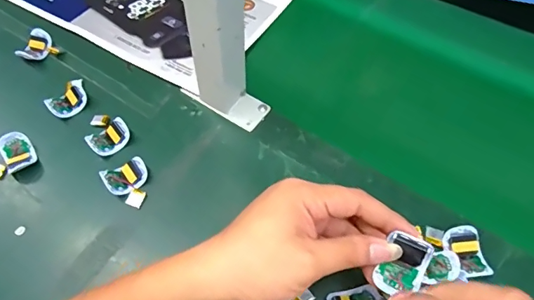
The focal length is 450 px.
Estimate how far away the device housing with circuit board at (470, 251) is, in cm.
38.2
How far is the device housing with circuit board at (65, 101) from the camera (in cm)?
50.2
